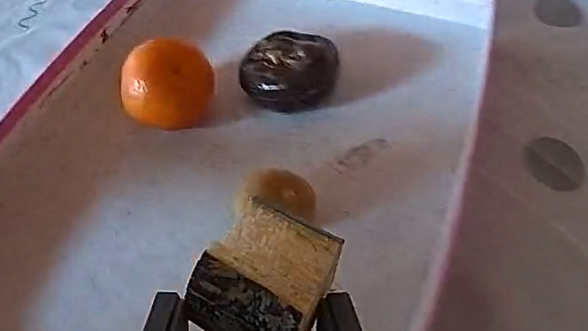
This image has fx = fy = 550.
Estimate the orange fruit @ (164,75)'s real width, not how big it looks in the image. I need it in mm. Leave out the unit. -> 40
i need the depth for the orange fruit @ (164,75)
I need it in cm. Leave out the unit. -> 22.6
